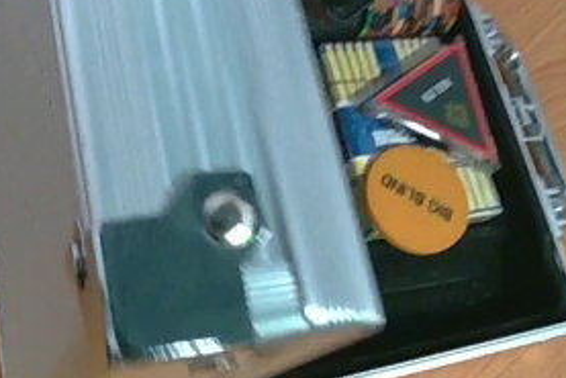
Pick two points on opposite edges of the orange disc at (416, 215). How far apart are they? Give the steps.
Physical size ≈ 4.8 cm
Opposite edges: (416, 146), (416, 254)
Size in the image = 254 - 146 = 108 px
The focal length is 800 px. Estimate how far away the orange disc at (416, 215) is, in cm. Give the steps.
Distance = focal length · physical size / size in the image = 800 · 4.8 / 108 = 35.6 cm
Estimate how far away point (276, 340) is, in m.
0.084
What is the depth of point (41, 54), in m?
0.105
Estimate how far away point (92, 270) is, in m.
0.084
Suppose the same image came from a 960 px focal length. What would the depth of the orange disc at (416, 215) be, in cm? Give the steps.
Distance = focal length · physical size / size in the image = 960 · 4.8 / 108 = 42.7 cm
